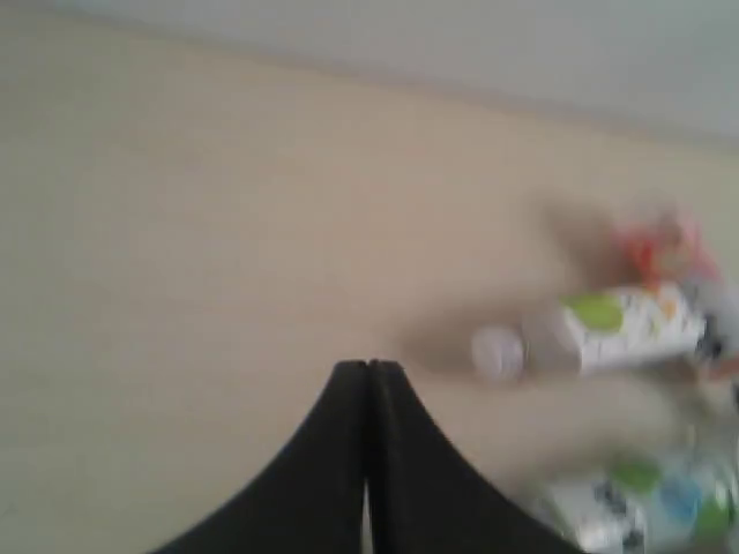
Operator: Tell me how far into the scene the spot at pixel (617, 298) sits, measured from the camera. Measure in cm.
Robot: 43.5 cm.
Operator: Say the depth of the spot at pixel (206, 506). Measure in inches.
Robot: 14.1 in.
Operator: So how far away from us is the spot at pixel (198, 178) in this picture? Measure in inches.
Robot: 18.2 in.
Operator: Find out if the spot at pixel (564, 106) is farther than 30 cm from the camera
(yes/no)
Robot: Yes.
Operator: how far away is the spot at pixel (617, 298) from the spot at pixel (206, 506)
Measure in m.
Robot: 0.325 m.
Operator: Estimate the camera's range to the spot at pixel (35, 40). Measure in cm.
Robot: 49.2 cm.
